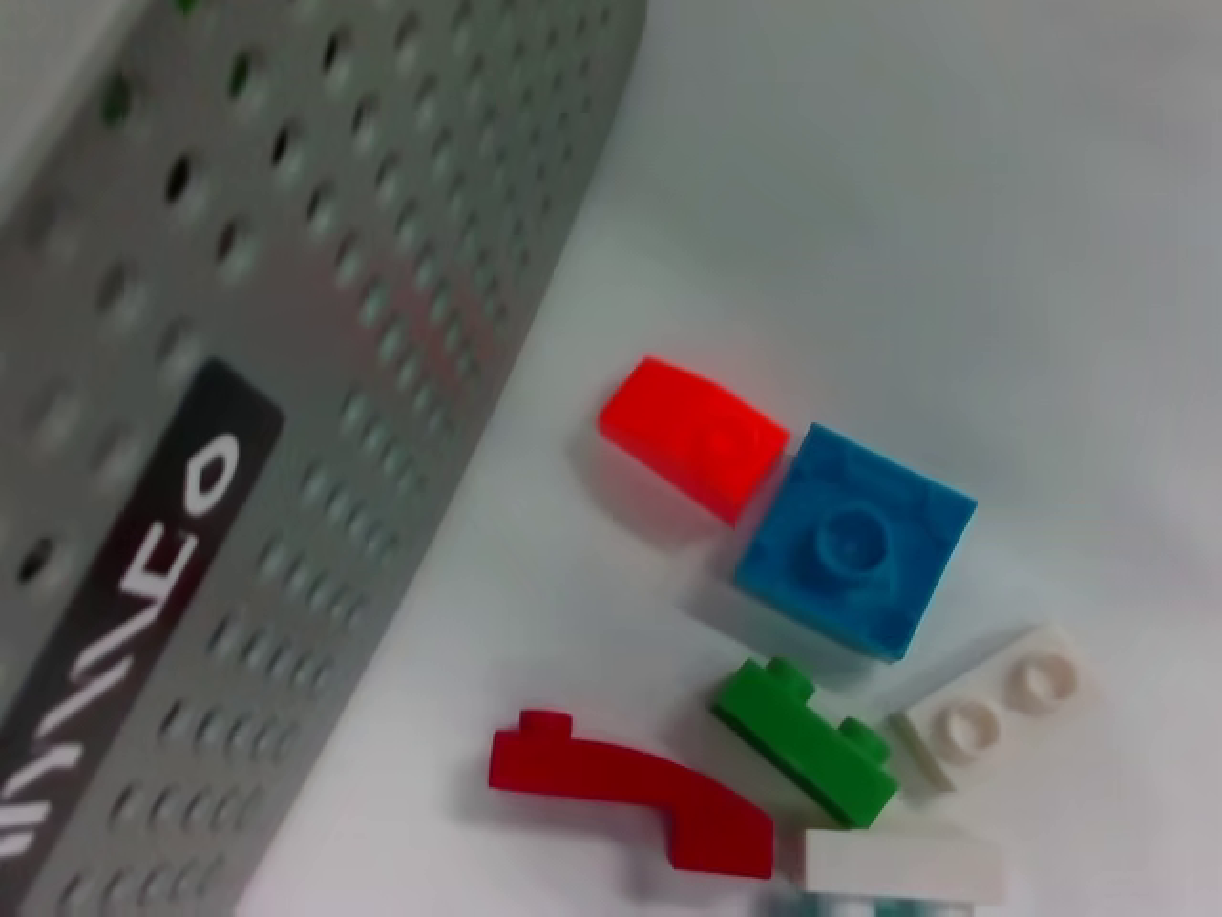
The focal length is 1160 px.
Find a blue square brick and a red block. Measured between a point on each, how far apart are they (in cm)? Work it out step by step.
Blue square brick: at (850, 549), depth: about 20.5 cm
Red block: at (718, 831), depth: about 18.9 cm
Offset in the image plane: about 5.1 cm
Depth offset = 20.5 - 18.9 = 1.6 cm
Total distance = sqrt(offset in the image plane^2 + depth offset^2) = sqrt(5.1^2 + 1.6^2) = 5.3 cm
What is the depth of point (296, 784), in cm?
19.3
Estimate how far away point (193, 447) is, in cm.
10.8
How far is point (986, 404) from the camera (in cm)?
22.2
